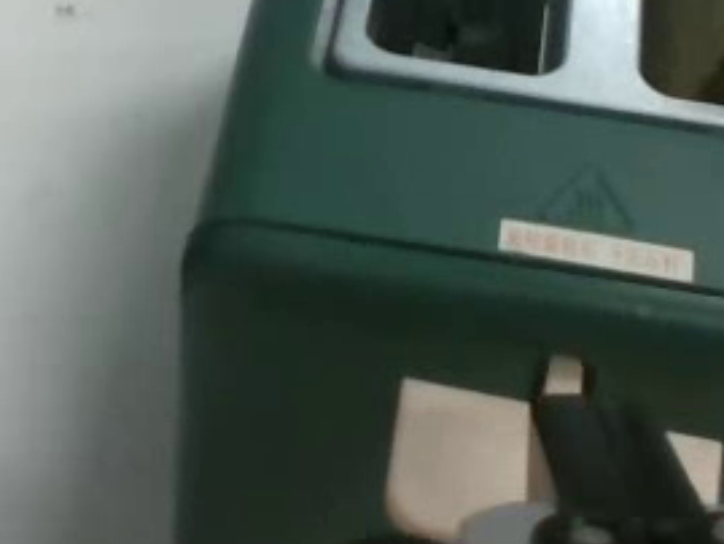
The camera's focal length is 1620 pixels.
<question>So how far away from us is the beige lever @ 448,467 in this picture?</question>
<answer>Somewhere near 0.246 meters.</answer>
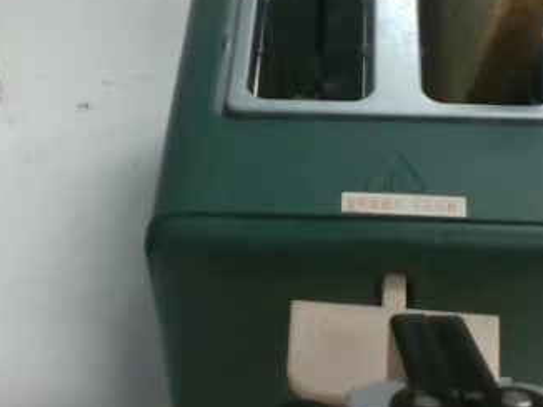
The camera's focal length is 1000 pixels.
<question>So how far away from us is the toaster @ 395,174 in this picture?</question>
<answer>Somewhere near 0.251 meters.</answer>
